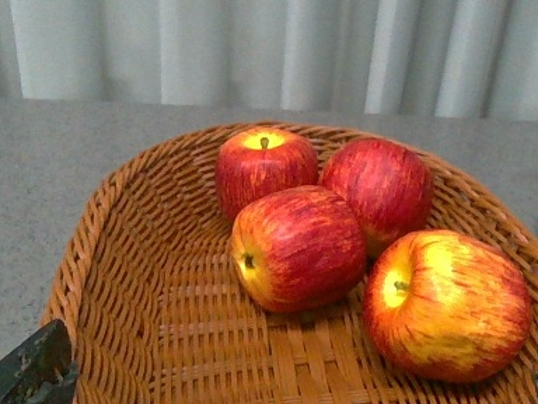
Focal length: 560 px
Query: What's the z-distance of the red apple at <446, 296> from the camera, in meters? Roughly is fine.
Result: Approximately 0.24 meters
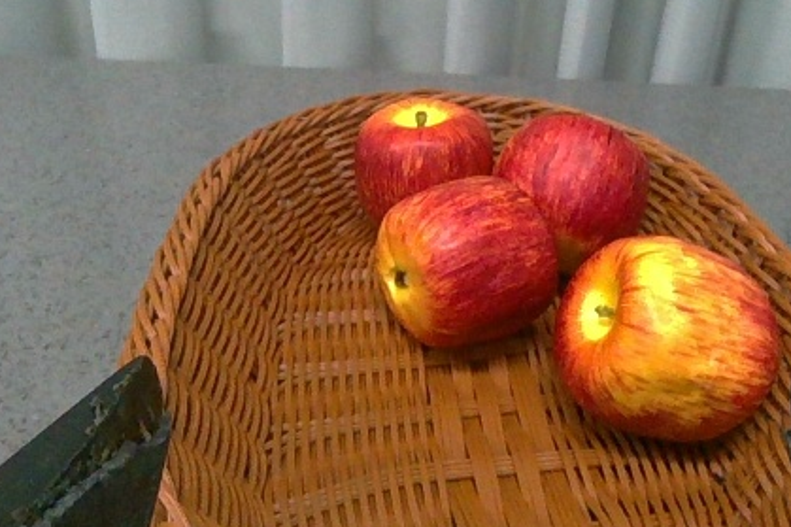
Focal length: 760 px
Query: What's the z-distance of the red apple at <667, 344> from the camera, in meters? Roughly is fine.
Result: Approximately 0.23 meters
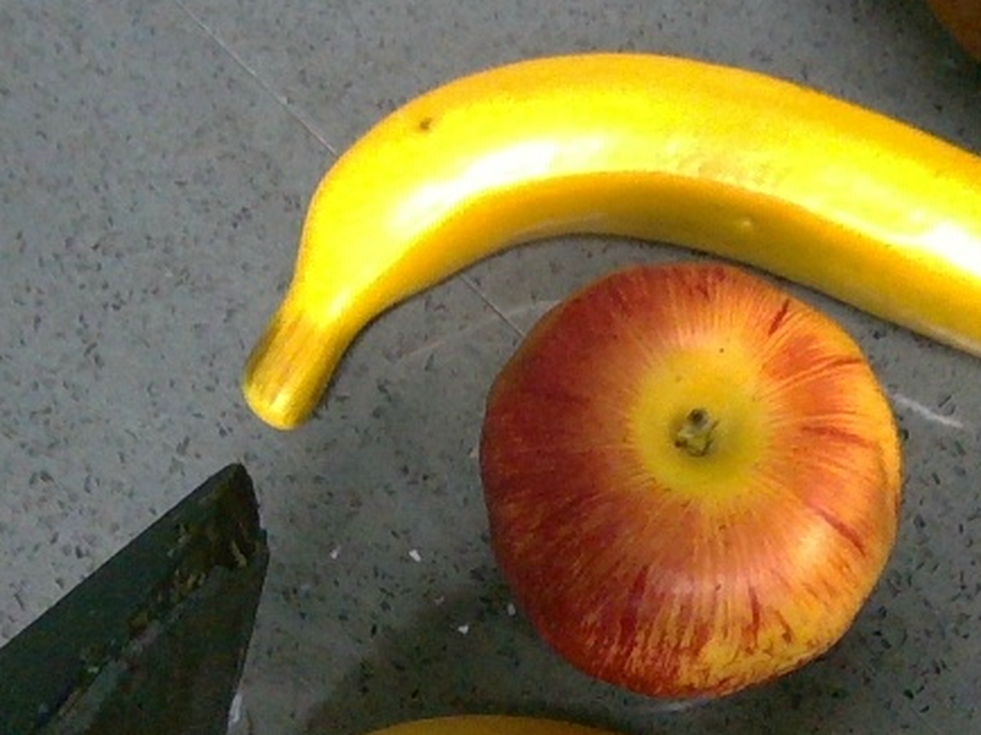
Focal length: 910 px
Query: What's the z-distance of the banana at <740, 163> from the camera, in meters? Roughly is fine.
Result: Approximately 0.19 meters
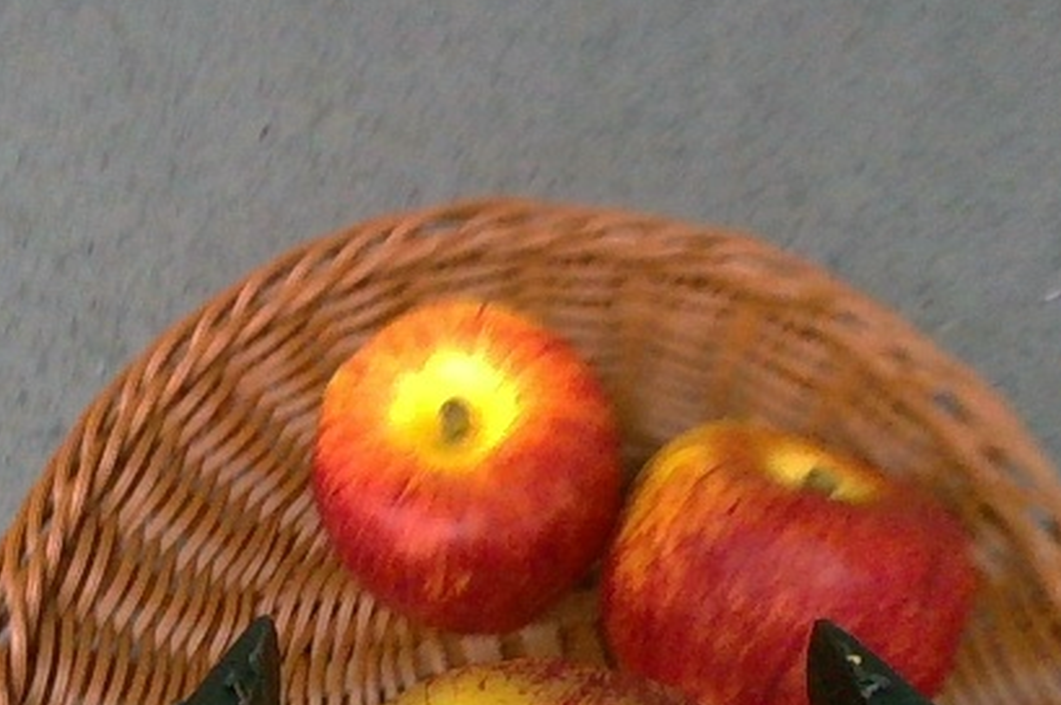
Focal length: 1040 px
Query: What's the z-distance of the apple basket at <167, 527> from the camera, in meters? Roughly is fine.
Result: Approximately 0.24 meters
